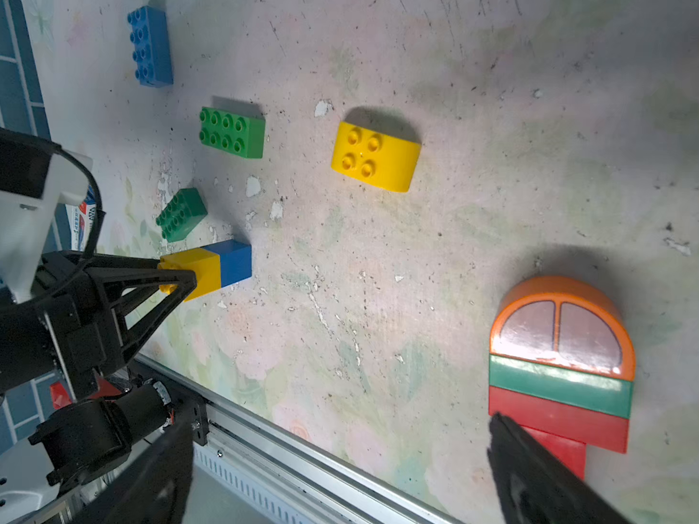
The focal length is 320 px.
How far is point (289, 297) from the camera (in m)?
0.315
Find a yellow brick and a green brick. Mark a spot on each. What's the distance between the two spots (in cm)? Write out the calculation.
Yellow brick: pixel (375, 158), depth ≈ 21.8 cm
Green brick: pixel (231, 133), depth ≈ 28.7 cm
Offset in the image plane ≈ 12.5 cm
Depth offset = 28.7 - 21.8 = 6.9 cm
Total distance = √(offset in the image plane² + depth offset²) = √(12.5² + 6.9²) = 14.3 cm
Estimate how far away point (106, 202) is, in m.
0.495
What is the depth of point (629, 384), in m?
0.156
